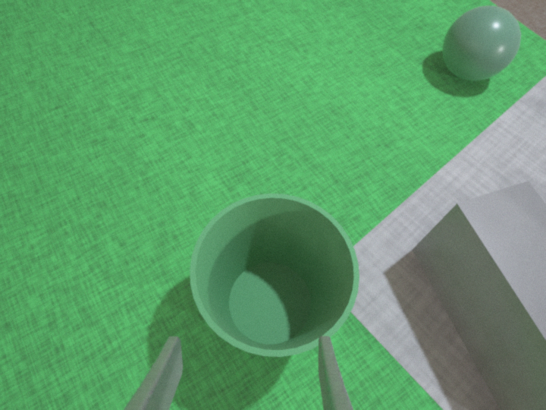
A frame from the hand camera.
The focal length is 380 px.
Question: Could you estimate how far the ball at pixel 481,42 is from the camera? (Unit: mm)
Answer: Somewhere near 341 mm.

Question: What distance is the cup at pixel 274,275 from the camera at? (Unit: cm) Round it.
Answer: I'd estimate 28 cm.

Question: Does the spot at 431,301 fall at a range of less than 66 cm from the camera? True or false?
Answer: True

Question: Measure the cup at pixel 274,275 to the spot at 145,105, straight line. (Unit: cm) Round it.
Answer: Approximately 20 cm.

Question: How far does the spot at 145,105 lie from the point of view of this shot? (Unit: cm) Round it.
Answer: Estimated at 36 cm.

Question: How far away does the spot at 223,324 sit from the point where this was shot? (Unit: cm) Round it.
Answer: It's 21 cm away.

